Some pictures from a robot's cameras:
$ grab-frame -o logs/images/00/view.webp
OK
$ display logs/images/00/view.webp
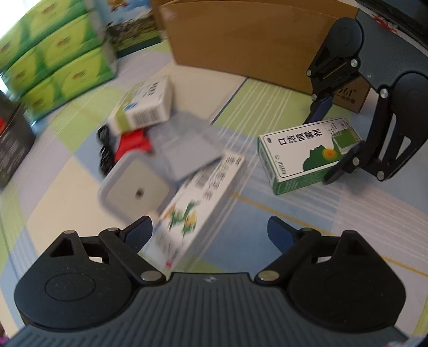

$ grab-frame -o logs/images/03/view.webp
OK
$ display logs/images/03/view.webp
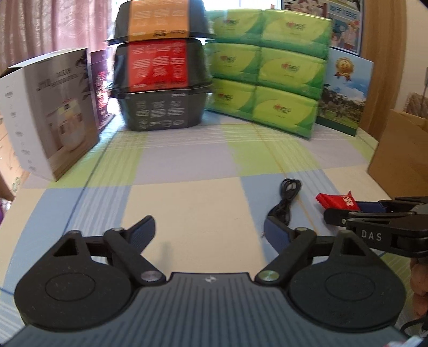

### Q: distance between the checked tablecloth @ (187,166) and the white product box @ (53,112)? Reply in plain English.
About 217 mm.

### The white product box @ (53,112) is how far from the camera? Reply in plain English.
The camera is 204 mm from the white product box @ (53,112).

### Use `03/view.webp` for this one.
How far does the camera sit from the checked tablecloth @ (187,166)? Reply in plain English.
I'd estimate 286 mm.

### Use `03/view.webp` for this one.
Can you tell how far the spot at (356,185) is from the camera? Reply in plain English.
264 mm.

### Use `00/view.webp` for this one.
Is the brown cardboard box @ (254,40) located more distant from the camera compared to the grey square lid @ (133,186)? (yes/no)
yes

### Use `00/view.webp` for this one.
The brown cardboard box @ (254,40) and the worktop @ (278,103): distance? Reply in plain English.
The distance is about 96 mm.

